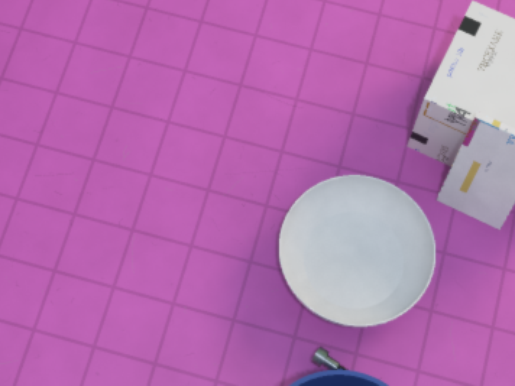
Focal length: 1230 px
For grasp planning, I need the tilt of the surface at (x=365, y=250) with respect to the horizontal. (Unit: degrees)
0
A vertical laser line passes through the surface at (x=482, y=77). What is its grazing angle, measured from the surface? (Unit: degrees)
90
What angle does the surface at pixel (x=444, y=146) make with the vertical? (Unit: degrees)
0
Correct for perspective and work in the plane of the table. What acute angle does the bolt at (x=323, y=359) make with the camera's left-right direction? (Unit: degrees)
34
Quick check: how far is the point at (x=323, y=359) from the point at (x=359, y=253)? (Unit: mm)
81
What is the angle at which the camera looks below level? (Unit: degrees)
70
